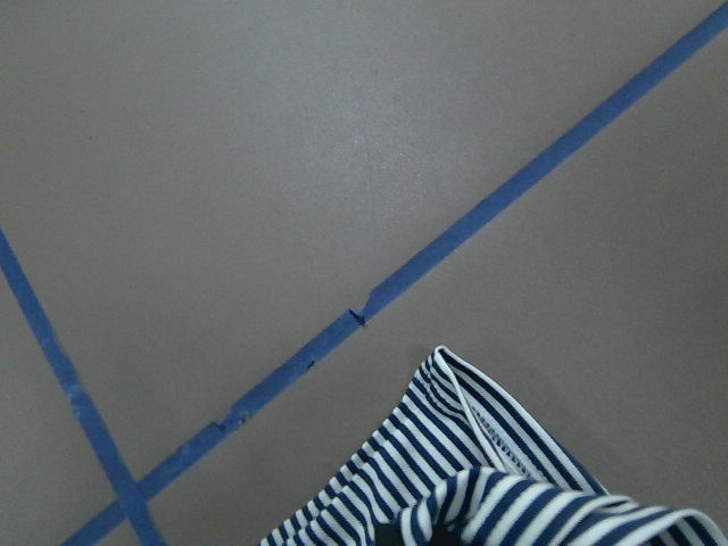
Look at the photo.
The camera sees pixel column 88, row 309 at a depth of 267 mm.
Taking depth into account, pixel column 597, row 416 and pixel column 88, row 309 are 242 mm apart.
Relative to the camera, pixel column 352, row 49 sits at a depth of 290 mm.
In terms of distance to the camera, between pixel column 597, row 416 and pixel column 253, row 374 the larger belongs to pixel column 253, row 374.
